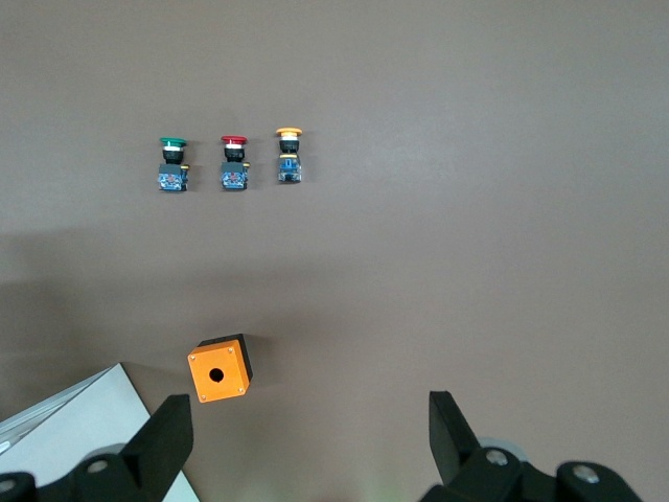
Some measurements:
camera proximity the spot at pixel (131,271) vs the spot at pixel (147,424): The spot at pixel (147,424)
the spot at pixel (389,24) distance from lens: 23.7 inches
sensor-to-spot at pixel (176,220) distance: 25.2 inches
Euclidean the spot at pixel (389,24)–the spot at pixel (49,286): 26.6 inches
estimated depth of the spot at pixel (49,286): 25.6 inches
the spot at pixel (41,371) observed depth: 26.3 inches
